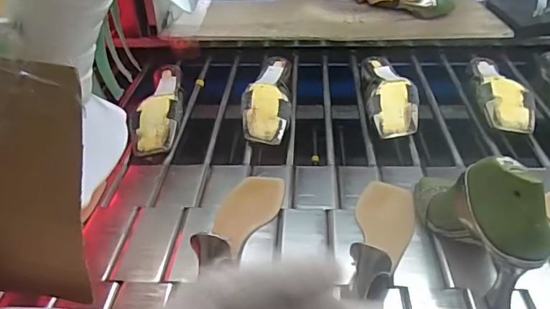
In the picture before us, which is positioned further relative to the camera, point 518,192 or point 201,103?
point 201,103

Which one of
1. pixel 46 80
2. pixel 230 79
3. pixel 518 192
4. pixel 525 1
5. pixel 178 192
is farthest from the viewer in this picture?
pixel 525 1

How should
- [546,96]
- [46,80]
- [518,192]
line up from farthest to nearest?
1. [546,96]
2. [518,192]
3. [46,80]

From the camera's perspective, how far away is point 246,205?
63.3cm

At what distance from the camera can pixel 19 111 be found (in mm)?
377

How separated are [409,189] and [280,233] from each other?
19.7cm

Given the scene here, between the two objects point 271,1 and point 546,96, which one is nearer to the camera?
point 546,96

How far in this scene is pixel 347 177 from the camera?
26.78 inches

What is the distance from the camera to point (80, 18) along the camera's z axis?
0.387 metres

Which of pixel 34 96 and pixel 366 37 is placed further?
pixel 366 37

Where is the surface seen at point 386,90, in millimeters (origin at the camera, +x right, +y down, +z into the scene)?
(184, -106, 773)

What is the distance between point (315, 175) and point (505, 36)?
0.610 metres

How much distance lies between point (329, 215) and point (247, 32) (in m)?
0.539

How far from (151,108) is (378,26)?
22.01 inches

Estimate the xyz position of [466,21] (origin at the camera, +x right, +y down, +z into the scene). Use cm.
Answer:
(42.5, -29.6, 104.3)

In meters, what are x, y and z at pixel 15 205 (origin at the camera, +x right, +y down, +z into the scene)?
(-0.225, 0.045, 0.408)

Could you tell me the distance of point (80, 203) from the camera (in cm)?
40.9

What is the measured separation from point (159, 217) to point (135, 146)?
156 mm

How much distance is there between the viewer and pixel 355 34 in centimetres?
101.9

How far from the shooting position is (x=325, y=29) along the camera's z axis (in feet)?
3.312

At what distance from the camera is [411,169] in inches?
27.16

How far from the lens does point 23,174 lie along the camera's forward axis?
1.307 ft

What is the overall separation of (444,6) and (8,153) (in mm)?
945
